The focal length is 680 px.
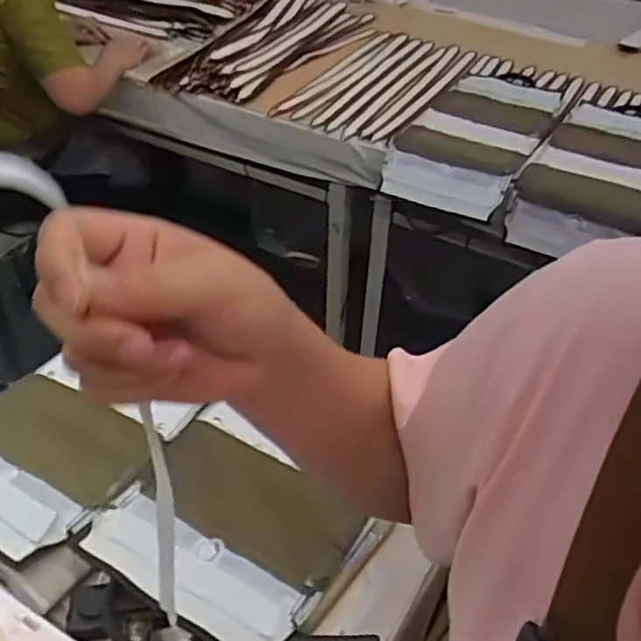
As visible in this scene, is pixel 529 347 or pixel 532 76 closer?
pixel 529 347

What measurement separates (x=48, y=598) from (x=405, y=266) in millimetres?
1112

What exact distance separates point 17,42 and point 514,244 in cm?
107.4

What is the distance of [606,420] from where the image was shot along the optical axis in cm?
25.2

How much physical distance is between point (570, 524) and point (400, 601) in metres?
0.501

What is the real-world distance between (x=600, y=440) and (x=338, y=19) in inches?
69.08

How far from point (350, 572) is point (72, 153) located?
1.274 metres

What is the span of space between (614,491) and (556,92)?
1.502 meters

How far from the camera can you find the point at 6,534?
71.1 cm

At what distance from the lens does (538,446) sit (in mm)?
274

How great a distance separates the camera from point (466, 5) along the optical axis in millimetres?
1921

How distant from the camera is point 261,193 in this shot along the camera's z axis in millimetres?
1643

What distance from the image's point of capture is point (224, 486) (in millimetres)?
721

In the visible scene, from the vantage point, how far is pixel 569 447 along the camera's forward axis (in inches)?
10.40

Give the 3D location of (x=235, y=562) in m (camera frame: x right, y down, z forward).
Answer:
(-0.088, 0.251, 0.708)

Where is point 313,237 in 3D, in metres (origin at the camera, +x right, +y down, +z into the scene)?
(-0.016, -0.206, 1.700)

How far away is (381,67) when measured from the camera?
1634 millimetres

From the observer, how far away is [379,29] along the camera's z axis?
178.6 centimetres

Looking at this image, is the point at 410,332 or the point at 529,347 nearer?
the point at 529,347

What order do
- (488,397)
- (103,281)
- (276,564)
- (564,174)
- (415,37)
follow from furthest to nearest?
1. (415,37)
2. (564,174)
3. (276,564)
4. (488,397)
5. (103,281)

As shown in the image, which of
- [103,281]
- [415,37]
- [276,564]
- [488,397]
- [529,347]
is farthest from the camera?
[415,37]

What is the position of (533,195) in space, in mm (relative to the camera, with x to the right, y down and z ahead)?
(396, -232, 1270)

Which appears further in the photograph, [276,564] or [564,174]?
[564,174]
